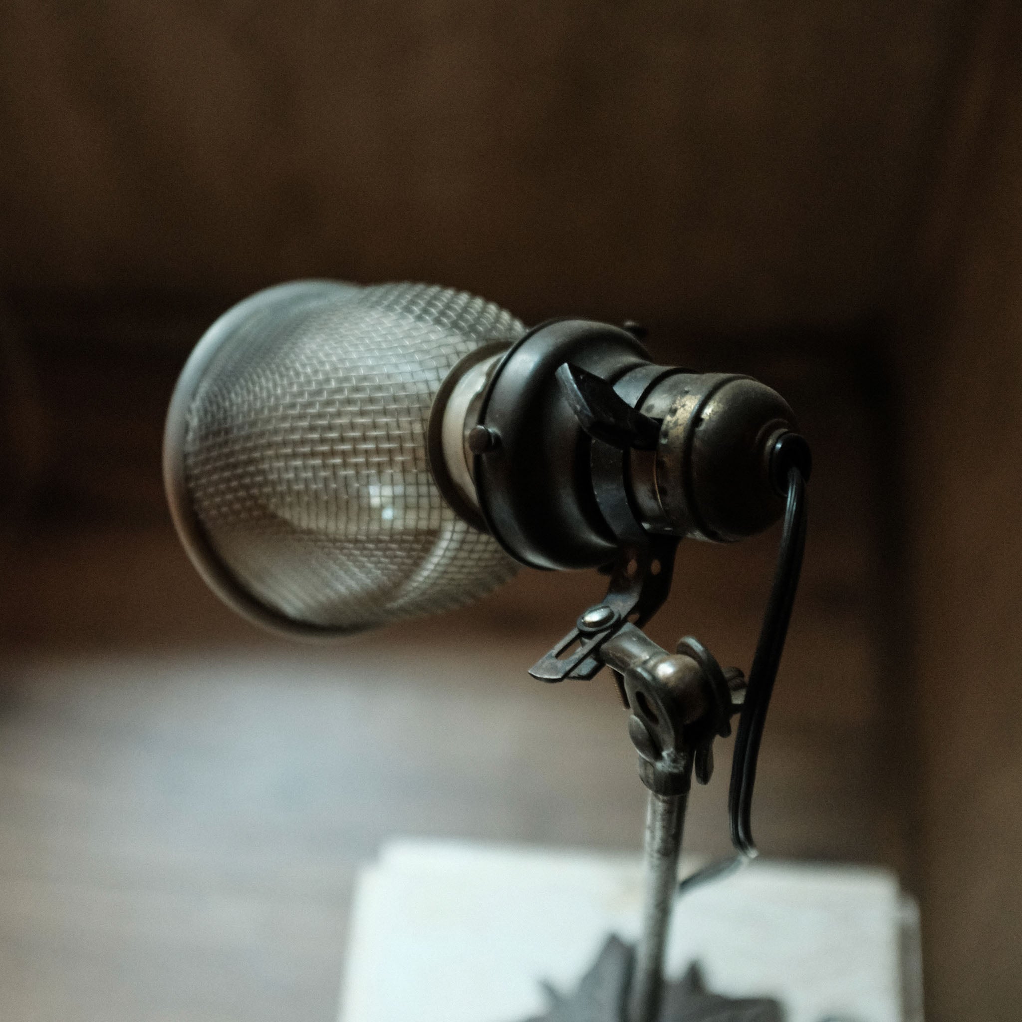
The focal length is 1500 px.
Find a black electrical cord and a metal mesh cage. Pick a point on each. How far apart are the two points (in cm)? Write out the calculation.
Black electrical cord: at (763, 666), depth ~ 49.1 cm
Metal mesh cage: at (329, 456), depth ~ 56.1 cm
Gap across the image ~ 16.7 cm
Depth gap = 56.1 - 49.1 = 7.0 cm
Total distance = sqrt(gap across the image**2 + depth gap**2) = sqrt(16.7**2 + 7.0**2) = 18.1 cm
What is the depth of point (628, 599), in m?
0.521
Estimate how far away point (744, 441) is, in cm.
47.9
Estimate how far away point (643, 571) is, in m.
0.522
